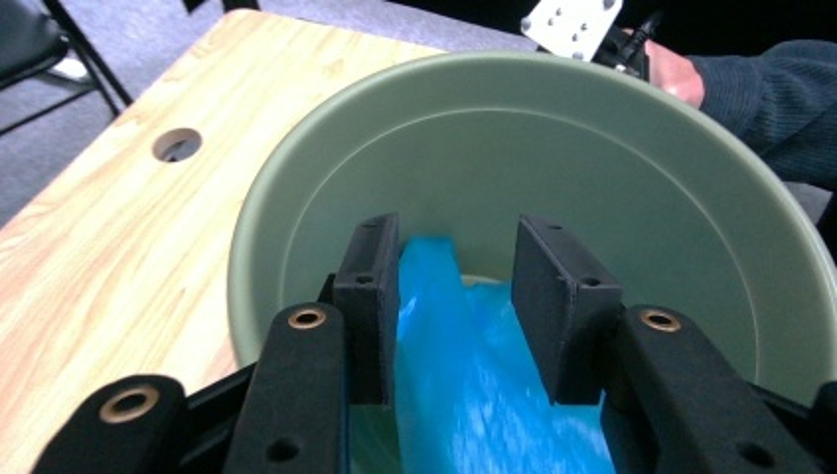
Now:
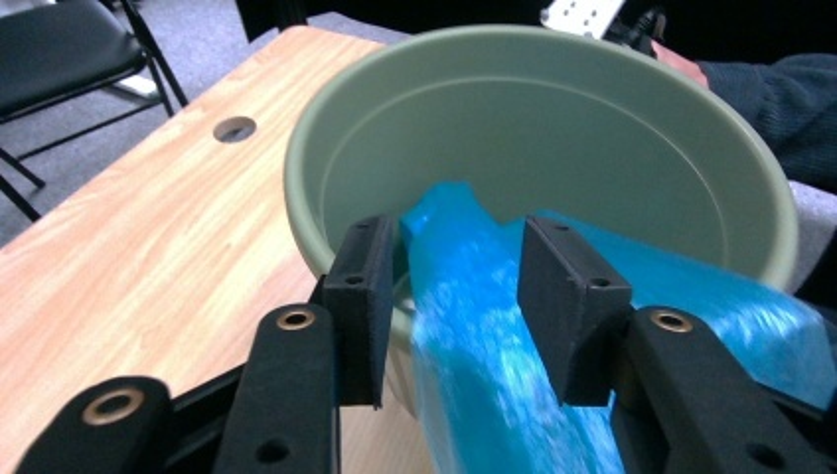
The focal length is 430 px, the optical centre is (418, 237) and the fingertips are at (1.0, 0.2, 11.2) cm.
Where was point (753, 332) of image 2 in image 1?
out of view
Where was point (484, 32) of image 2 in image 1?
[474, 59]
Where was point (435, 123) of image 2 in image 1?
[412, 161]
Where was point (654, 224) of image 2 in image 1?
[660, 269]
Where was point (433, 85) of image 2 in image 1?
[418, 119]
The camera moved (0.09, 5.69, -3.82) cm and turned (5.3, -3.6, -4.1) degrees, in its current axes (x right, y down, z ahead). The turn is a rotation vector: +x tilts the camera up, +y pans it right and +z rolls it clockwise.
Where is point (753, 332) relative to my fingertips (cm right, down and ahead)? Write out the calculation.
Same point in image 1: out of view, so can't triangulate
Depth: about 11.8 cm
Right of the camera = (x - centre x) * depth / focal length = (753 - 418) * 11.8 / 430 = 9.2 cm
Down from the camera = (y - centre y) * depth / focal length = (332 - 237) * 11.8 / 430 = 2.6 cm
Offset = (right, down, depth) - fingertips = (9.2, 2.6, 11.8) - (1.0, 0.2, 11.2) = (8.2, 2.4, 0.6) cm
Between the fingers? no
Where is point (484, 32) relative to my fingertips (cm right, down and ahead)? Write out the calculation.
Same point in image 1: (474, 59)
Lens distortion: small
Corrected for the turn = (474, 59) rotated by (-5.3, 3.6, 4.1) degrees = (510, 108)
Shift in y = 108 - 32 = 76 px
Pixels from centre = 108 - 237 = -129 px
Depth = (focal length * move down - pixels from centre * move ahead) / shift = (430 * 5.69 - (-129) * (-3.82)) / 76 = (2446.7 - 492.78) / 76 = 1953.92 / 76 = 25.7 cm
Right of the camera = (x - centre x) * depth / focal length = (484 - 418) * 25.7 / 430 = 3.9 cm
Down from the camera = (y - centre y) * depth / focal length = (32 - 237) * 25.7 / 430 = -12.3 cm
Offset = (right, down, depth) - fingertips = (3.9, -12.3, 25.7) - (1.0, 0.2, 11.2) = (2.9, -12.5, 14.5) cm
Between the fingers? no
